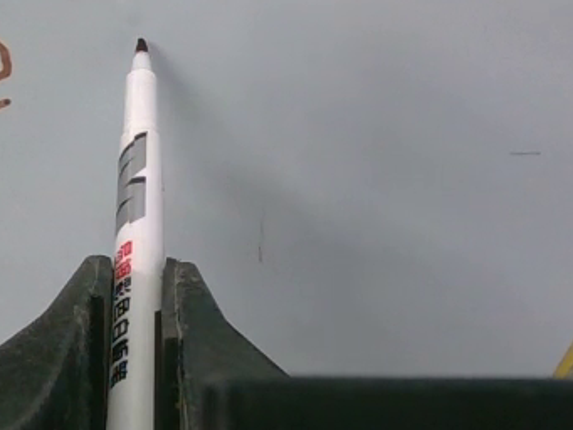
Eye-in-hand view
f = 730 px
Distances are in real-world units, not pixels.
d(the spot at pixel (205, 367), the spot at pixel (73, 24)): 12.7 cm
d(the spot at pixel (565, 158), the spot at pixel (153, 363)): 19.0 cm
d(the spot at pixel (439, 31), the spot at pixel (299, 59)): 4.1 cm
farther from camera (the spot at pixel (153, 363) vs the spot at pixel (299, 59)): the spot at pixel (299, 59)
lens-to-spot at pixel (205, 367) distance: 9.0 cm
the spot at pixel (73, 24) depth from viewpoint: 18.6 cm
